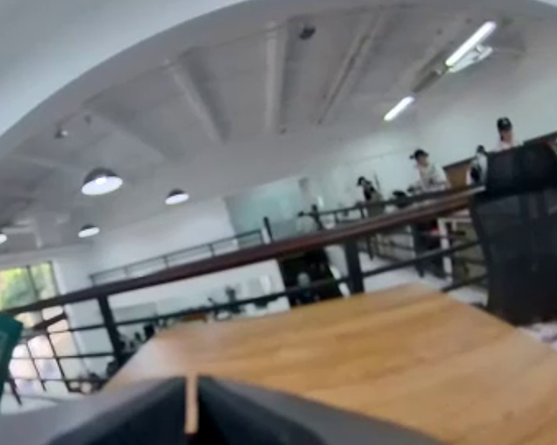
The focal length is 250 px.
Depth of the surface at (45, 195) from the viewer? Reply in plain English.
The surface at (45, 195) sits about 13.7 ft away.

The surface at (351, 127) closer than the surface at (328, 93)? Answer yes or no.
No

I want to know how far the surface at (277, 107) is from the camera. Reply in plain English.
Maybe 17.7 ft.

